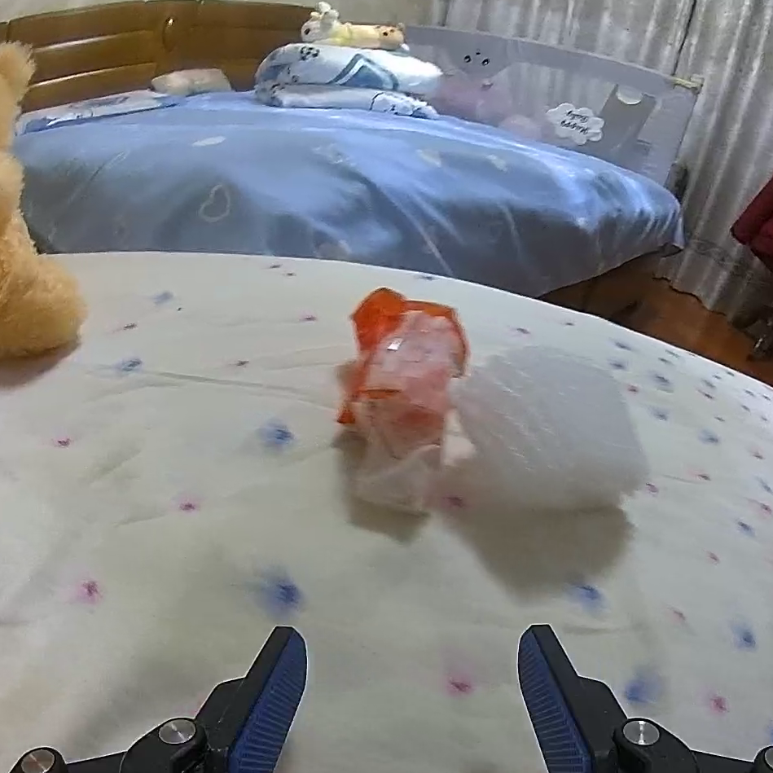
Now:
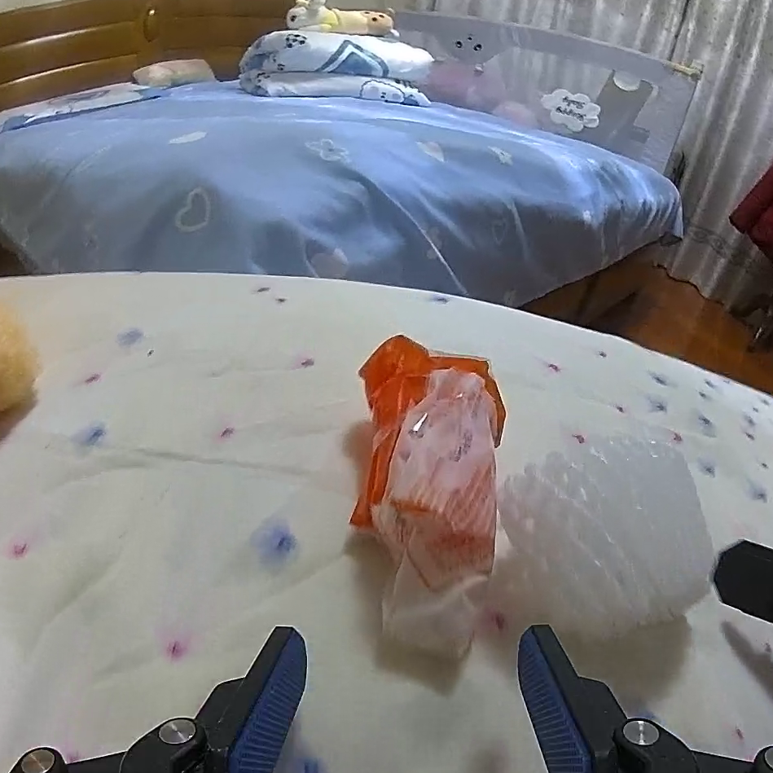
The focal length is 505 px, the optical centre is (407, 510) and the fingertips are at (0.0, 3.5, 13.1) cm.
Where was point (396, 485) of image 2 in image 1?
[370, 381]
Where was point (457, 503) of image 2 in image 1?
[415, 385]
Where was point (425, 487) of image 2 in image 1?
[391, 377]
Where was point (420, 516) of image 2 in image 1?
[387, 398]
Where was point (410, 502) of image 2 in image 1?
[379, 389]
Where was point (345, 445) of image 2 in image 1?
[338, 374]
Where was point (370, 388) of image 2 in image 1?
[358, 328]
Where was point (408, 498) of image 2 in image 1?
[378, 387]
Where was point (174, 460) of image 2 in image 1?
[196, 381]
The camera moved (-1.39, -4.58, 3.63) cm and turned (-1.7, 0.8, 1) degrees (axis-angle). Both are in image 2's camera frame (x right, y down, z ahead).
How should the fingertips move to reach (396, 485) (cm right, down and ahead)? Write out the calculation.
In image 1: (370, 381)
Lens distortion: small
With the camera's turn undone = (370, 381) rotated by (1.7, -0.8, -1) degrees = (360, 365)
Shift in y = 365 - 485 = -120 px
Pixels from centre = 365 - 510 = -145 px
Depth = (focal length · move down - pixels from centre · move ahead) / shift = (505 · (-4.58) - (-145) · 3.63) / (-120) = (-2312.9 - (-526.35)) / (-120) = -1786.55 / (-120) = 14.9 cm
Right of the camera = (x - centre x) · depth / focal length = (396 - 407) · 14.9 / 505 = -0.3 cm
Down from the camera = (y - centre y) · depth / focal length = (485 - 510) · 14.9 / 505 = -0.7 cm
From the fingertips = (right, down, depth) - fingertips = (-0.3, -0.7, 14.9) - (0.0, 3.5, 13.1) = (-0.3, -4.2, 1.8) cm
Is that point where the fingertips would close? no
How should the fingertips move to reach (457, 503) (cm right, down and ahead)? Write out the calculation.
In image 1: (415, 385)
Lens distortion: small
With the camera's turn undone = (415, 385) rotated by (1.7, -0.8, -1) degrees = (406, 369)
Shift in y = 369 - 503 = -134 px
Pixels from centre = 369 - 510 = -141 px
Depth = (focal length · move down - pixels from centre · move ahead) / shift = (505 · (-4.58) - (-141) · 3.63) / (-134) = (-2312.9 - (-511.83)) / (-134) = -1801.07 / (-134) = 13.4 cm
Right of the camera = (x - centre x) · depth / focal length = (457 - 407) · 13.4 / 505 = 1.3 cm
Down from the camera = (y - centre y) · depth / focal length = (503 - 510) · 13.4 / 505 = -0.2 cm
From the fingertips = (right, down, depth) - fingertips = (1.3, -0.2, 13.4) - (0.0, 3.5, 13.1) = (1.3, -3.7, 0.3) cm
Is that point where the fingertips would close? no
